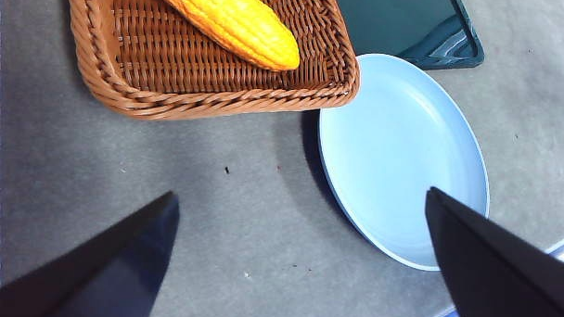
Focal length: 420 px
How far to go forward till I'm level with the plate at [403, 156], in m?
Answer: 0.262 m
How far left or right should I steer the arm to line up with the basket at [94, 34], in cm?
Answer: 11.6 cm left
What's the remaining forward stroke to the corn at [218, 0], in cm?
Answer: 20.3 cm
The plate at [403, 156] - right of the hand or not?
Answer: Yes
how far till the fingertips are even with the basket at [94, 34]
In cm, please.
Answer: 12.5 cm
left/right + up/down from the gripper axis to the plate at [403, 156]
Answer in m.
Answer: 0.097 m right, then 0.125 m down
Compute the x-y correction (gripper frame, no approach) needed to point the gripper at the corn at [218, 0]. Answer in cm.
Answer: 6.2 cm left, then 3.2 cm up
